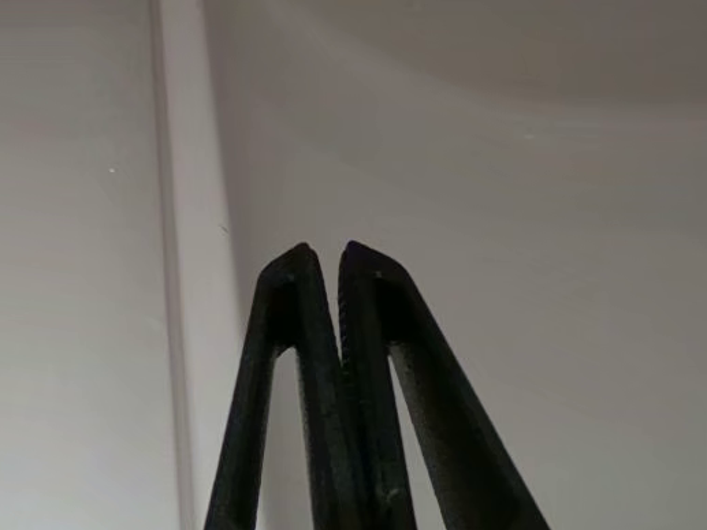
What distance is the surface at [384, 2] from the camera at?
Roughly 43.1 cm from the viewpoint.
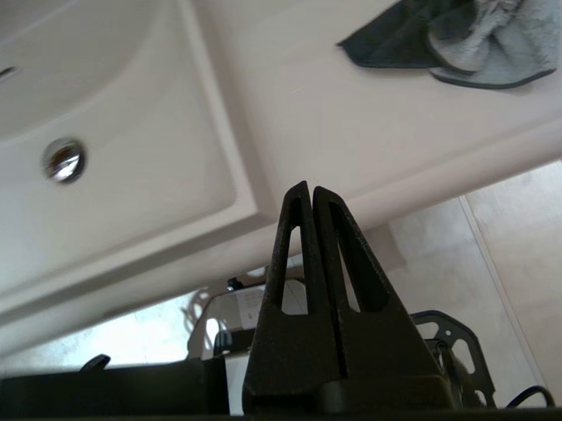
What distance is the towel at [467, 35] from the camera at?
Roughly 34.3 cm from the viewpoint.
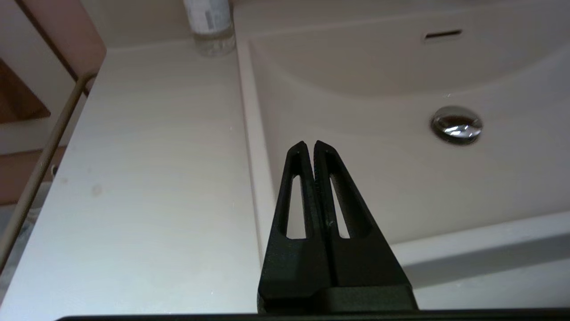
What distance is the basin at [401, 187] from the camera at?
Roughly 35.0 cm from the viewpoint.
